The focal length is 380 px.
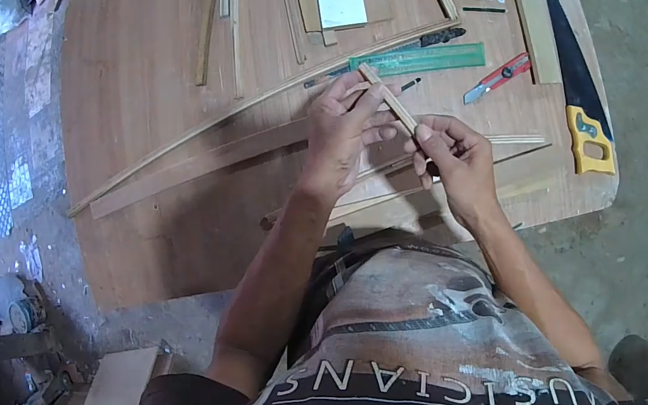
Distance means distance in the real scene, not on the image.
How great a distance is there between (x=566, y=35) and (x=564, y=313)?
1.974ft

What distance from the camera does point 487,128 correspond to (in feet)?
2.100

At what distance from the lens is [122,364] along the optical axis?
1.432m

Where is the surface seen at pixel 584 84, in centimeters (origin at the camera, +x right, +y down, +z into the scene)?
(51.7, -25.4, 59.8)

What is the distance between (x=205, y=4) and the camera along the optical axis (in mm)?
672

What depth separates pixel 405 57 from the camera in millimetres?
637

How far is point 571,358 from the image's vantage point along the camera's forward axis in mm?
328

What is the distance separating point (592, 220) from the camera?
134.0cm

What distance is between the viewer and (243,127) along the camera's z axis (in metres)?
0.688

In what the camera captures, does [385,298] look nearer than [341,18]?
Yes

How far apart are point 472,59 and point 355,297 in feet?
1.705

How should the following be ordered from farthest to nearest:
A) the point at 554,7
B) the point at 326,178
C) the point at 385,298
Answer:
the point at 554,7
the point at 326,178
the point at 385,298

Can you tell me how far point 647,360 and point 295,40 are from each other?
1938 millimetres

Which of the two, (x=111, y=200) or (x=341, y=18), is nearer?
(x=341, y=18)

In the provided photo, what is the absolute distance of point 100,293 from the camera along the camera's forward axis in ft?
2.406

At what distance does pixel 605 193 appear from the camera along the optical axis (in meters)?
0.618

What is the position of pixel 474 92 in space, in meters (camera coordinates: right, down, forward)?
(0.272, -0.209, 0.634)

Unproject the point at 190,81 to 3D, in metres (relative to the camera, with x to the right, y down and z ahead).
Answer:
(-0.280, -0.243, 0.702)

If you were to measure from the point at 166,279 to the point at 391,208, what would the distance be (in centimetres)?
48.0

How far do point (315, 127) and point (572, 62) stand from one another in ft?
1.900

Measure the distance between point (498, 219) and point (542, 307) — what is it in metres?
0.111

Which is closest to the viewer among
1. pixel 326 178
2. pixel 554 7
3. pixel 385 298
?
pixel 385 298
